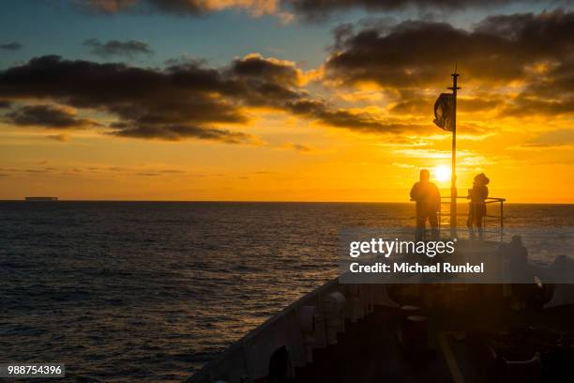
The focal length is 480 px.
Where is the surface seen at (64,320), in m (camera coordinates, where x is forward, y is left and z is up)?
(37.41, 17.19, -9.95)

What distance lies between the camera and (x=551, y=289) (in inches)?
554

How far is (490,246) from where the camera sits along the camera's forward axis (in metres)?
13.3

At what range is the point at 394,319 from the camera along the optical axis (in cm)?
1285

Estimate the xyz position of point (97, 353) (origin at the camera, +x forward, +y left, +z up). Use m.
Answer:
(28.38, 11.12, -9.47)

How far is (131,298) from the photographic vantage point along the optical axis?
4578cm

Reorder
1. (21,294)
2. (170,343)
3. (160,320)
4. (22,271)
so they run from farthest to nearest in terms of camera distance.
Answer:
(22,271)
(21,294)
(160,320)
(170,343)

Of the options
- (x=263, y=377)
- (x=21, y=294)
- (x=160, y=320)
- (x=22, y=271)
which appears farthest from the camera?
(x=22, y=271)

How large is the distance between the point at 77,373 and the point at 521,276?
72.6 ft

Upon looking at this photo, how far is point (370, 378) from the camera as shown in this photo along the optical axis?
891cm

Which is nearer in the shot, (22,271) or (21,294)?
(21,294)

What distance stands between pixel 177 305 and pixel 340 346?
33.5m

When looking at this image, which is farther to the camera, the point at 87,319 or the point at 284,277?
the point at 284,277

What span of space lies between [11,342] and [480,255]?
30559 millimetres

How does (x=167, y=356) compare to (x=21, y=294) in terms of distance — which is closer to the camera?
(x=167, y=356)

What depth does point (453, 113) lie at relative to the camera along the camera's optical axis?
14.6m

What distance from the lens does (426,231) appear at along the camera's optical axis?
551 inches

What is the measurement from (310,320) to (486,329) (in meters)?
4.69

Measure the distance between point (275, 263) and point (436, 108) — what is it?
57.1 metres

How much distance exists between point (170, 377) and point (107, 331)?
11.4 m

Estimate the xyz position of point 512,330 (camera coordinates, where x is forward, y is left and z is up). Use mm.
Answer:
(9219, -4290, -2649)

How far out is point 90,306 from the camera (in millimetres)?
42250

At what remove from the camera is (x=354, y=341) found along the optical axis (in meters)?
11.1
